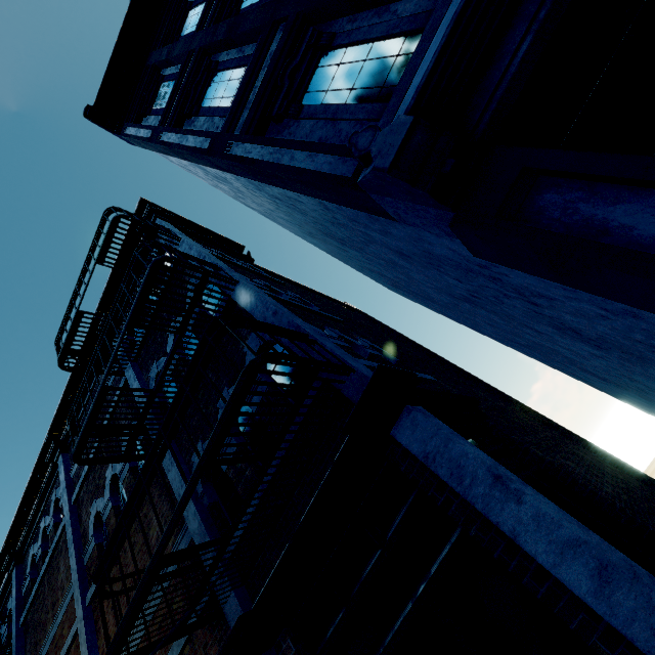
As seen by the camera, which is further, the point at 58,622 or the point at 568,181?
the point at 58,622

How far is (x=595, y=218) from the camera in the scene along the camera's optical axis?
1.56m

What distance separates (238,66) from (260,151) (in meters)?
2.37

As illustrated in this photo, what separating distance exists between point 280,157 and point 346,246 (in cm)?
441

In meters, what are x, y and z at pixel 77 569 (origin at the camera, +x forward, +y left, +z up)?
(6.77, 5.17, -5.00)

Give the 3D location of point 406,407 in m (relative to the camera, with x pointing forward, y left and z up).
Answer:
(2.90, -0.70, -0.71)

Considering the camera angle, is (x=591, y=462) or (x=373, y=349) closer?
(x=373, y=349)

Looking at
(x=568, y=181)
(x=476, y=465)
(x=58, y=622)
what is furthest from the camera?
(x=58, y=622)

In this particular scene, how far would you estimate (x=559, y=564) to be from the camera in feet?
6.70

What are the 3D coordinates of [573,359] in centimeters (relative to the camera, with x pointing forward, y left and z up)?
(692, -520, -68)

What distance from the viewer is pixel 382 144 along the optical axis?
6.36 feet

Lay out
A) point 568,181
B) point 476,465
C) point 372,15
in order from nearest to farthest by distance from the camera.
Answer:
point 568,181 → point 476,465 → point 372,15

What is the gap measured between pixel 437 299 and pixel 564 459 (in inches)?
192

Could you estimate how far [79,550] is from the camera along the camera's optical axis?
7113 millimetres

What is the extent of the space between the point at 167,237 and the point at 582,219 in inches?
301

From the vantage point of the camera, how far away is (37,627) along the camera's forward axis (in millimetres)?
7938

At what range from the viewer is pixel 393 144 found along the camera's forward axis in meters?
1.89

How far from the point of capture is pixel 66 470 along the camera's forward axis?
8.67 m

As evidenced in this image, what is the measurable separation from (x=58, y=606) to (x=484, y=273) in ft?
36.1

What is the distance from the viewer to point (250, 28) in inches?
175

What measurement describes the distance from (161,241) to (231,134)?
4729 mm

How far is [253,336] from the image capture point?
4754 millimetres

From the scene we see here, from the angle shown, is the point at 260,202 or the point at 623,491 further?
the point at 260,202
